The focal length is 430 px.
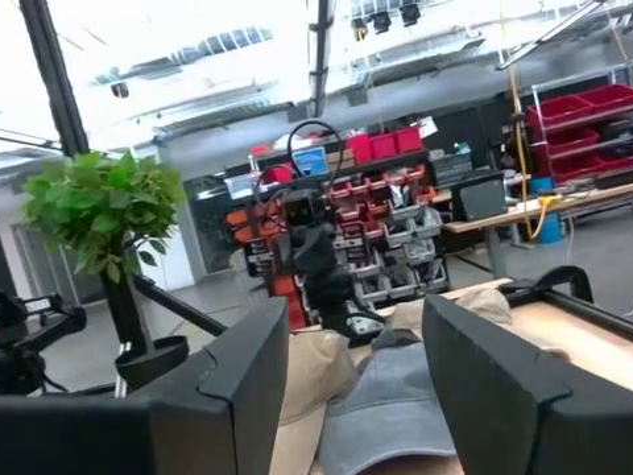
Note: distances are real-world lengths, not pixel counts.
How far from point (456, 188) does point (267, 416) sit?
239.8 cm

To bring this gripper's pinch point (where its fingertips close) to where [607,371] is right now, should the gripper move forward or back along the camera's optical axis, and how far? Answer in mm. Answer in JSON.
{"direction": "forward", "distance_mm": 376}

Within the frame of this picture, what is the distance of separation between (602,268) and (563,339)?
2.95 meters

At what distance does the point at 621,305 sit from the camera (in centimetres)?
242.6

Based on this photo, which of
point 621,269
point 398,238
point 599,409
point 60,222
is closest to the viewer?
point 599,409

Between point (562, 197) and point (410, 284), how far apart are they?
37.23 inches

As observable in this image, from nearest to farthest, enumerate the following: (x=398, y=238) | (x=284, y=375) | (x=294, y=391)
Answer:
(x=284, y=375) < (x=294, y=391) < (x=398, y=238)

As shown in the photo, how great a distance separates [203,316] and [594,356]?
1.978 ft

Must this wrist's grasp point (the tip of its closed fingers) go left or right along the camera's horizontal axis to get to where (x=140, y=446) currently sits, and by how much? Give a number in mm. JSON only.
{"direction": "left", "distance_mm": 24}

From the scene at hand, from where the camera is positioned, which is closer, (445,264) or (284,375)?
(284,375)

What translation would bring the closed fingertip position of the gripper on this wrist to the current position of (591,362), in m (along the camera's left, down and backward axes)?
(-0.323, 0.132, -0.403)

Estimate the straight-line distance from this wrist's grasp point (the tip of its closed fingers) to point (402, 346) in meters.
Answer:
0.47

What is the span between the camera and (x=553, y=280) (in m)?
0.74

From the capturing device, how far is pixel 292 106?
4985 mm

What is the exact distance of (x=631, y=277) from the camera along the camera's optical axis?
107.77 inches

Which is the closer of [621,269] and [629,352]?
[629,352]

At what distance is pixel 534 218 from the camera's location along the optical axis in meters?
2.19

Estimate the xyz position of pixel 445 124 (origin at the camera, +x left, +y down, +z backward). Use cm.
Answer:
(-139.6, -122.6, -462.9)

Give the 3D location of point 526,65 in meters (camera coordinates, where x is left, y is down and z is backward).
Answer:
(-2.415, -1.978, -4.879)

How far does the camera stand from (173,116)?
486.1cm

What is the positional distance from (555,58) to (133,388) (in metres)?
5.65

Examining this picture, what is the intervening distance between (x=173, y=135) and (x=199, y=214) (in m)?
0.99

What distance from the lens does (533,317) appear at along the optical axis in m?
0.69

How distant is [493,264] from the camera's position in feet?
8.78

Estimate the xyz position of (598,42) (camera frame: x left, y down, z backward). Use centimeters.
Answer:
(-320.2, -221.3, -482.6)

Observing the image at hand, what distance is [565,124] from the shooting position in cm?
407.4

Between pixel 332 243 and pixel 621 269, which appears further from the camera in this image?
pixel 621 269
